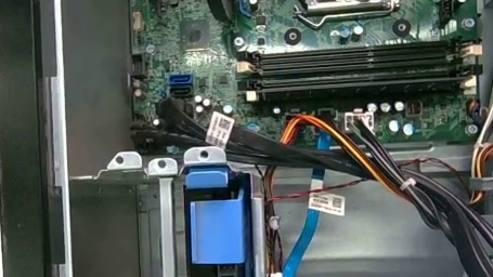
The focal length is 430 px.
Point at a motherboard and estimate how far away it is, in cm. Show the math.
Position in the image: (262, 29)
Edges: (132, 37), (478, 37)
Size in pixels = 478 - 132 = 346 px
Actual size ≈ 24.5 cm
Distance from the camera = focal length × actual size / size in pixels = 430 × 24.5 / 346 = 30.4 cm
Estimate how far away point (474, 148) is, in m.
0.285
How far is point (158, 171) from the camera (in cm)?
17.8
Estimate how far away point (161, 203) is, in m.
0.183
